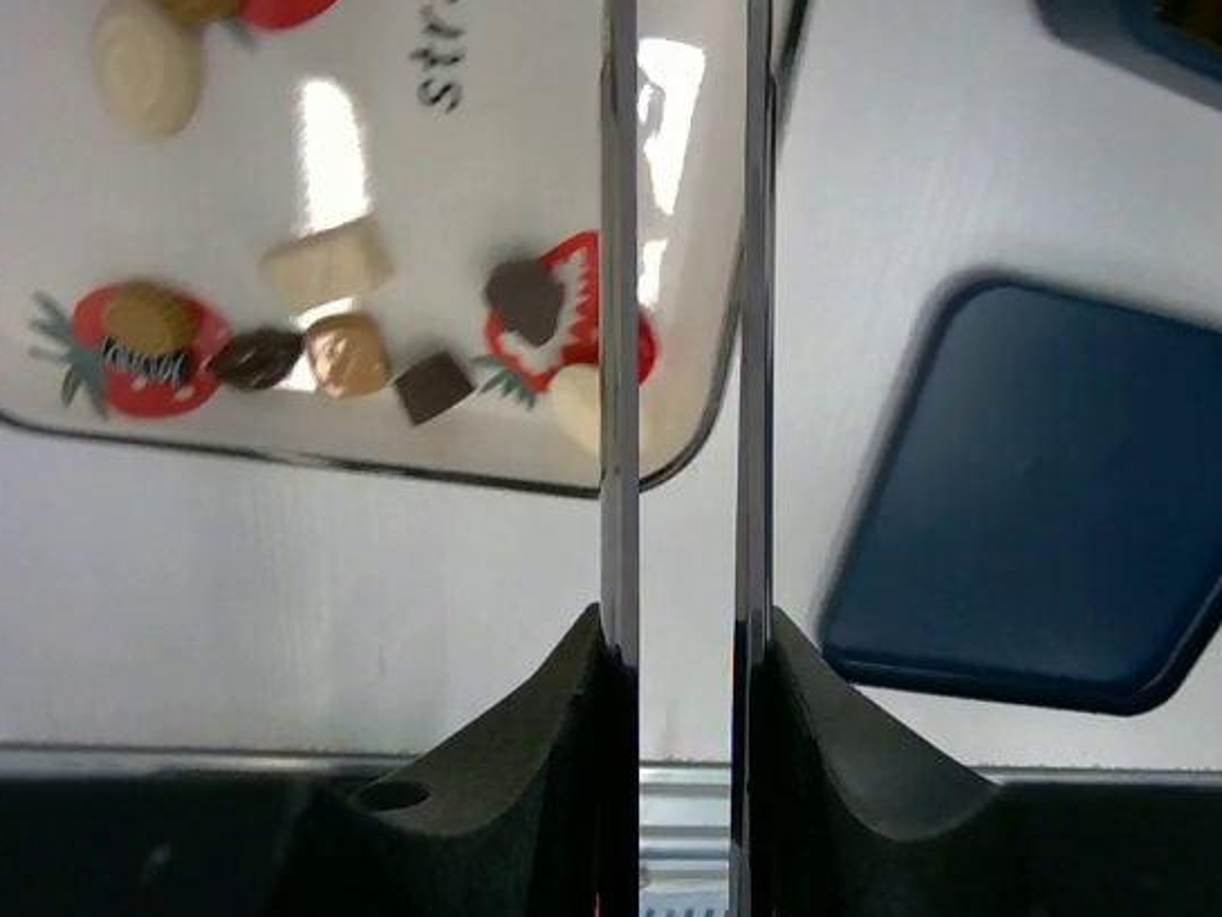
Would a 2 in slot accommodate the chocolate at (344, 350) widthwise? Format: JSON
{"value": true}
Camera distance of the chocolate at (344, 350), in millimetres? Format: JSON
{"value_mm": 291}
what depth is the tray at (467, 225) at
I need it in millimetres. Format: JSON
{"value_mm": 285}
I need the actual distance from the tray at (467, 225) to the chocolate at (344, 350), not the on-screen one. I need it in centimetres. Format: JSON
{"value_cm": 5.9}
